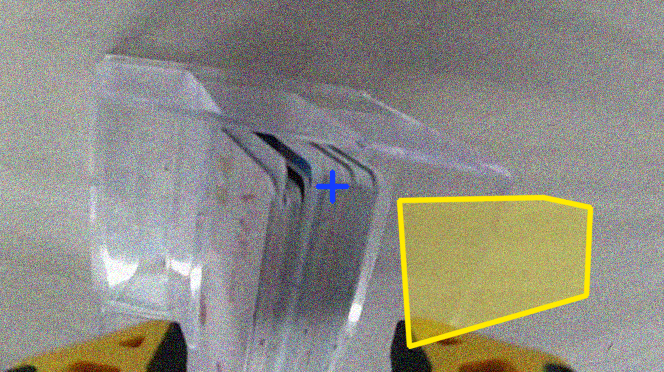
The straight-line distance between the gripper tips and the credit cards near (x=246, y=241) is 1 inch.
